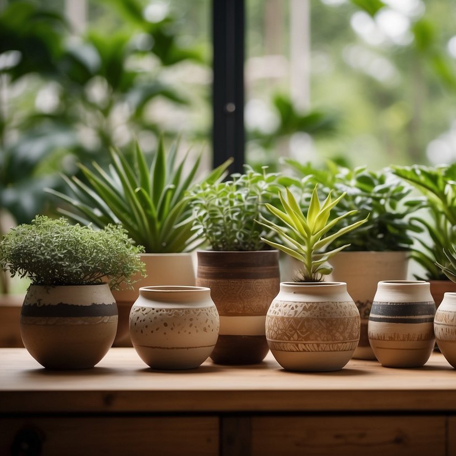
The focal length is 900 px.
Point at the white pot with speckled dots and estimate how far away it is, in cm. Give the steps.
Location: (174, 326)
Edge pixels: (130, 329), (219, 323)
Apparent size = √((219 - 130)² + (329 - 323)²) = 89 px
Real size ≈ 11.6 cm
Distance = focal length · real size / apparent size = 900 · 11.6 / 89 = 117.3 cm
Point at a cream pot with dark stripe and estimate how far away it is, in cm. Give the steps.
Location: (69, 324)
Edge pixels: (21, 329), (117, 319)
Apparent size = √((117 - 21)² + (329 - 319)²) = 97 px
Real size ≈ 12.5 cm
Distance = focal length · real size / apparent size = 900 · 12.5 / 97 = 116.0 cm
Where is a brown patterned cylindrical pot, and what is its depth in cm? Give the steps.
Location: (240, 300)
Edge pixels: (239, 252), (241, 363)
Apparent size = √((241 - 239)² + (363 - 252)²) = 111 px
Real size ≈ 15.3 cm
Distance = focal length · real size / apparent size = 900 · 15.3 / 111 = 124.1 cm
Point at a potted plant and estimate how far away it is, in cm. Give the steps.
Location: (142, 214)
Edge pixels: (119, 150), (129, 343)
Apparent size = √((129 - 119)² + (343 - 150)²) = 193 px
Real size ≈ 29.6 cm
Distance = focal length · real size / apparent size = 900 · 29.6 / 193 = 138.0 cm
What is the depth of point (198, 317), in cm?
117.2
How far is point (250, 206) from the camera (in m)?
1.295
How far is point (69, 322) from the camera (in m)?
1.155
